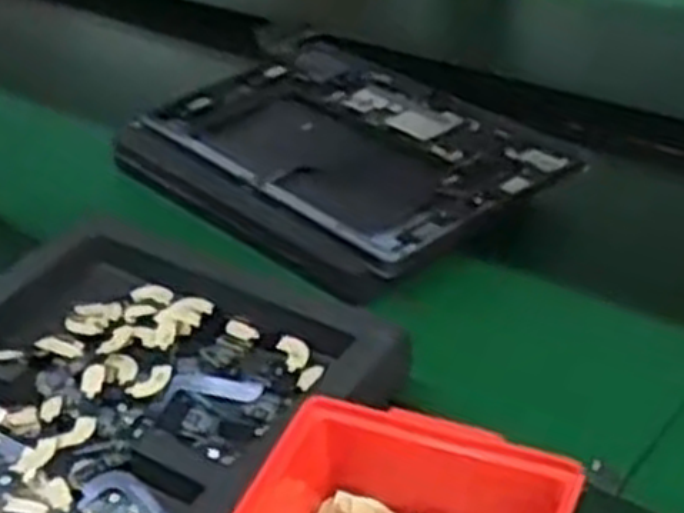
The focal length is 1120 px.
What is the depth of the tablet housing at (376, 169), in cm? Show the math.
Opposite edges: (116, 140), (582, 166)
Actual size ~ 30.1 cm
Size in pixels = sqrt((582 - 116)**2 + (166 - 140)**2) = 467 px
Distance = focal length * actual size / size in pixels = 1120 * 30.1 / 467 = 72.2 cm
